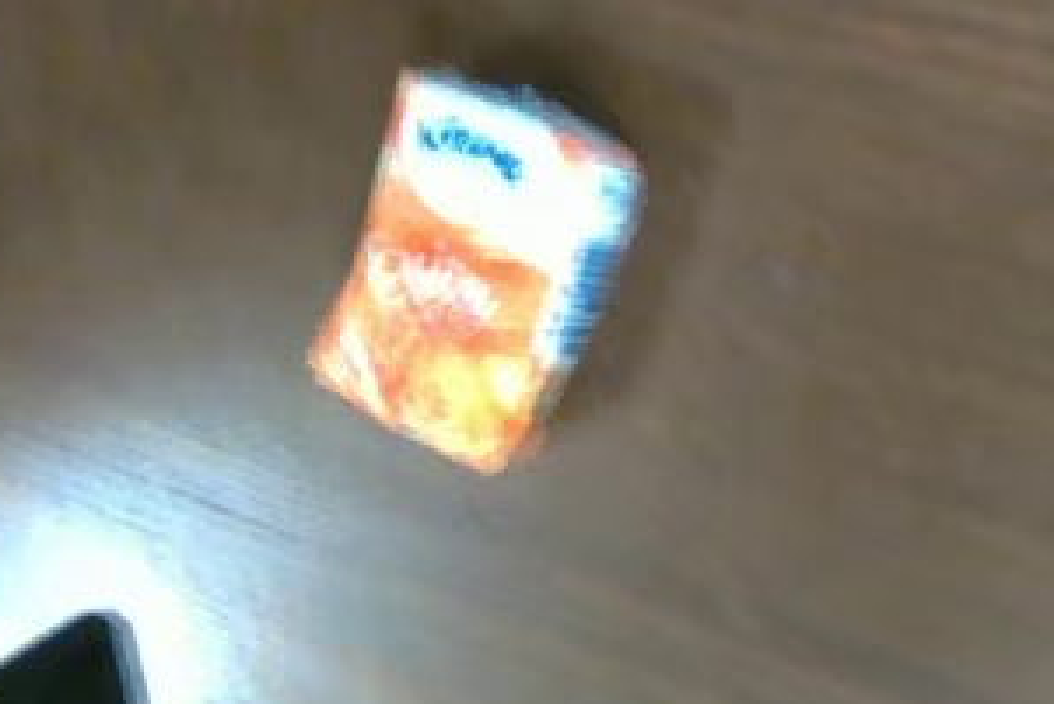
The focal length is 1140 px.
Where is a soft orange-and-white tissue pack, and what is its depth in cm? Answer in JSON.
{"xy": [505, 194], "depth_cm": 23.4}
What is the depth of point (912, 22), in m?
0.232
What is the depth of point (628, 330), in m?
0.258
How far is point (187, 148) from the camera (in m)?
0.297
